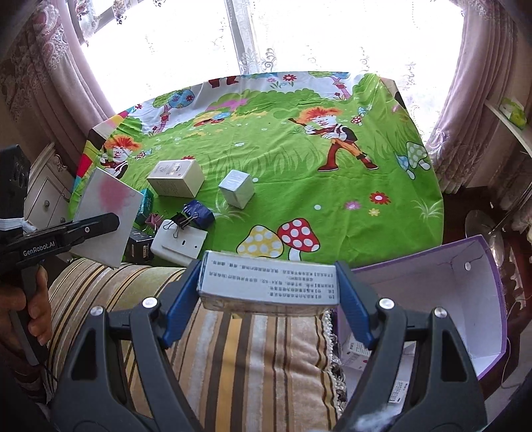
Query: What's nearer the camera in this picture, the striped cushion or the green cartoon-printed cloth?
Result: striped cushion
Query: Do you know how wide the white cube box at (237, 188) is? Answer in m. Round it.
Result: 0.05
